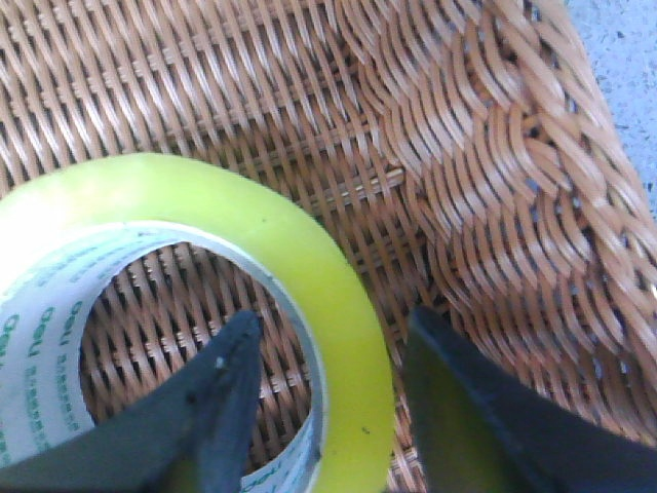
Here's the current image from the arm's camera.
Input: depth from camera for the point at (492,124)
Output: 13.0 cm.
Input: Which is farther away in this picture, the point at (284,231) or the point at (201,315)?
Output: The point at (201,315).
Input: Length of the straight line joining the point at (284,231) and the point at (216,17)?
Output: 9.2 cm.
